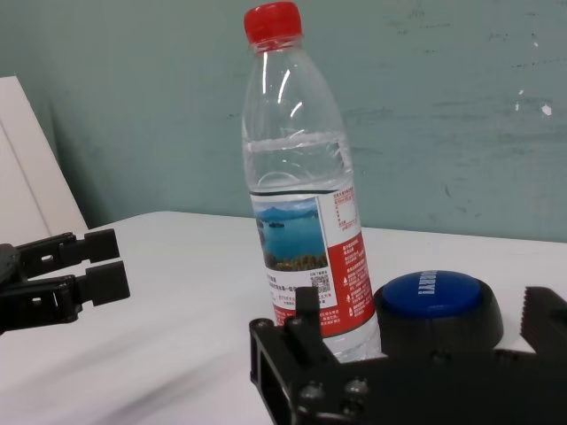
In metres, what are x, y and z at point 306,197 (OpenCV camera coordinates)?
(0.009, -0.013, 0.294)

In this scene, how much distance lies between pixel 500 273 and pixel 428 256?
0.270 ft

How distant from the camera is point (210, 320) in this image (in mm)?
463

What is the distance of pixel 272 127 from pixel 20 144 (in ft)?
3.234

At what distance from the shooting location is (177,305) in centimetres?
51.0

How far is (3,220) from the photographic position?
41.35 inches

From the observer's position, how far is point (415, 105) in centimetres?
57.3

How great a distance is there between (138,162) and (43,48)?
1.282 feet

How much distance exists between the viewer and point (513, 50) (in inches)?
19.22

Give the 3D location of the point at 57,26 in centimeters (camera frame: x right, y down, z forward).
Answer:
(-47.8, -39.5, 110.4)

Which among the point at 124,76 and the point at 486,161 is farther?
the point at 124,76

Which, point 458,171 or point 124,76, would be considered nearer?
point 458,171

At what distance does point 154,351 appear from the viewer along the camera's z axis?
1.382ft

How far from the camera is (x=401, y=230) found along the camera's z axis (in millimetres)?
628

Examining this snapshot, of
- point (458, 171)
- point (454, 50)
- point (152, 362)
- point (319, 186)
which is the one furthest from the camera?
point (458, 171)

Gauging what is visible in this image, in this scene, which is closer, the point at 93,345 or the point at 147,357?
the point at 147,357

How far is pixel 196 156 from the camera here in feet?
2.921

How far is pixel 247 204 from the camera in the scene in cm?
82.9

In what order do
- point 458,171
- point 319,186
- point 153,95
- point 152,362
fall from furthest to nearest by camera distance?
point 153,95, point 458,171, point 152,362, point 319,186

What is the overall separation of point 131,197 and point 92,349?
0.684m

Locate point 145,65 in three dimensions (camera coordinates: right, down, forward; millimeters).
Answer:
(-247, -262, 915)

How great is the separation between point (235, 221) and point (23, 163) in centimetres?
55.2

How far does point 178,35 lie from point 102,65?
26.9 cm
